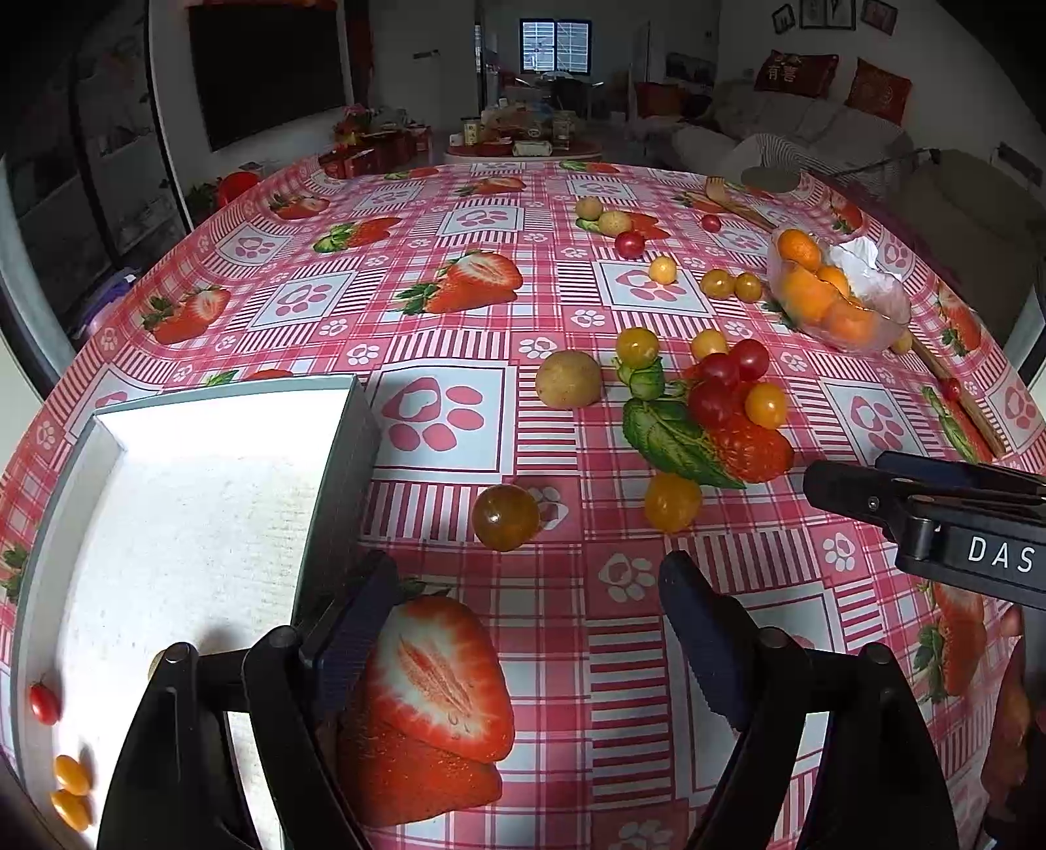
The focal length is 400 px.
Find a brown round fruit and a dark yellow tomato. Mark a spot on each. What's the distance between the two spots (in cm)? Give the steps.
Brown round fruit: at (569, 380), depth ~ 16.1 cm
Dark yellow tomato: at (505, 515), depth ~ 12.6 cm
Difference across the image ~ 5.4 cm
Depth difference = 16.1 - 12.6 = 3.5 cm
Total distance = sqrt(difference across the image**2 + depth difference**2) = sqrt(5.4**2 + 3.5**2) = 6.4 cm
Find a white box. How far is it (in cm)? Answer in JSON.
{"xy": [197, 497], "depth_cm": 14.2}
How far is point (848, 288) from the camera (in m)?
0.224
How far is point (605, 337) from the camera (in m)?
0.211
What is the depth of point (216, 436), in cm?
16.3
